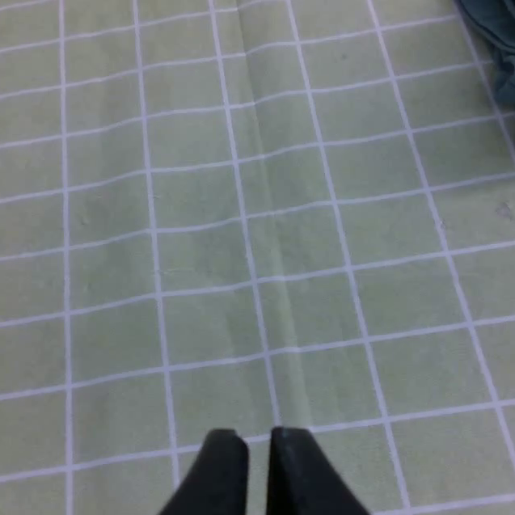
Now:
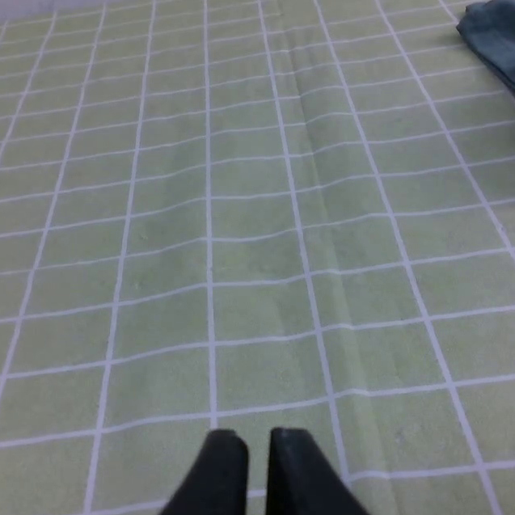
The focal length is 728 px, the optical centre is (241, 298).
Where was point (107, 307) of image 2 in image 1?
[59, 317]
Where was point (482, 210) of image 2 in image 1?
[423, 198]
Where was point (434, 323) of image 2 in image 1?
[373, 346]
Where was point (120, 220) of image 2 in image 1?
[58, 195]
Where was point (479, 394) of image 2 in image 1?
[410, 431]
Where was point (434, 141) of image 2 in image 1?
[380, 92]
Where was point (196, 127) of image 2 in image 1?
[125, 53]
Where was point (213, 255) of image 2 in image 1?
[160, 251]
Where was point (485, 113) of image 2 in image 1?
[434, 50]
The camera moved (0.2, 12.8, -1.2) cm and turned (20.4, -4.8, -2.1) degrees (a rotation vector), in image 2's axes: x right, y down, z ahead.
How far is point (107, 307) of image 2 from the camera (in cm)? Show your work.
Same point in image 1: (59, 317)
Lens distortion: small
Corrected for the turn = (59, 317) rotated by (-20.4, 4.8, 2.1) degrees = (107, 582)
Shift in y = 582 - 307 = 275 px
Pixels from centre = 582 - 298 = 284 px
Depth = (focal length · move down - pixels from centre · move ahead) / shift = (728 · 12.8 - 284 · (-1.2)) / 275 = (9318.4 - (-340.8)) / 275 = 9659.2 / 275 = 35.1 cm
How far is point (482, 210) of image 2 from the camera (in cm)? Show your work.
Same point in image 1: (423, 198)
Lens distortion: small
Corrected for the turn = (423, 198) rotated by (-20.4, 4.8, 2.1) degrees = (492, 470)
Shift in y = 470 - 210 = 260 px
Pixels from centre = 470 - 298 = 172 px
Depth = (focal length · move down - pixels from centre · move ahead) / shift = (728 · 12.8 - 172 · (-1.2)) / 260 = (9318.4 - (-206.4)) / 260 = 9524.8 / 260 = 36.6 cm
